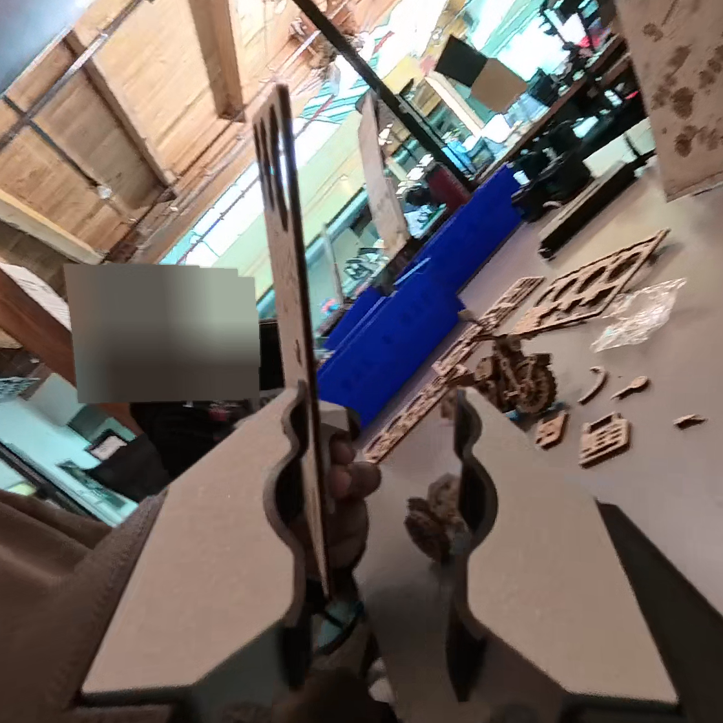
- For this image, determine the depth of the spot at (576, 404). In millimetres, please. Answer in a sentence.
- The distance between the lens and the spot at (576, 404) is 332mm.
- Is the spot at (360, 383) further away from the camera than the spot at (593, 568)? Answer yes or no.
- Yes
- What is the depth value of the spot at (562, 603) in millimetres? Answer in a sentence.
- Seen from the camera, the spot at (562, 603) lies at a depth of 68mm.
